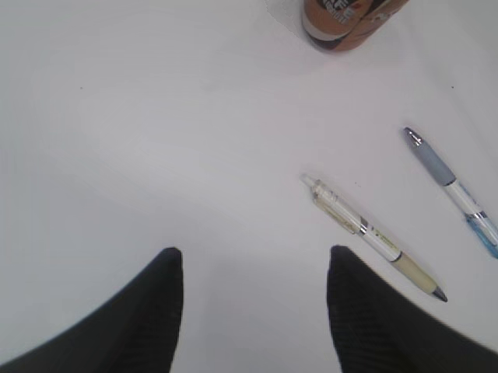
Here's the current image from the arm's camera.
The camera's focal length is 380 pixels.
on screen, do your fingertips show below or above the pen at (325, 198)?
below
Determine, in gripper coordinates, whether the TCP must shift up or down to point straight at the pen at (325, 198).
down
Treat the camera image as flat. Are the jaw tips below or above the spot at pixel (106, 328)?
above
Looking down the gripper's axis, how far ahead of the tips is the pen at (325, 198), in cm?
15.8
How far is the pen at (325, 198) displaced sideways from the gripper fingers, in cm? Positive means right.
5.3
